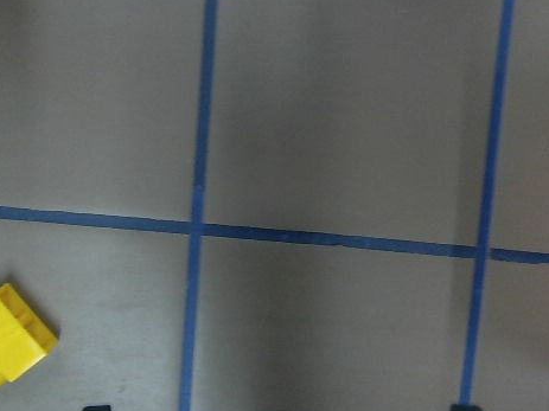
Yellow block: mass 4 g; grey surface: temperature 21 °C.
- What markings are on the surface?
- Crossing blue lines forming a grid
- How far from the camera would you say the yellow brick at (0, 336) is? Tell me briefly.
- Roughly 40.2 cm.
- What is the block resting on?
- The yellow block is on the grey surface, below the horizontal blue line.
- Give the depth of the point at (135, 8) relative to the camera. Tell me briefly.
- Depth: 42.7 cm.
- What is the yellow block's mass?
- The yellow block's mass is 4 g.
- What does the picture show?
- A yellow block sits at the left edge of a grey surface crossed by blue lines.
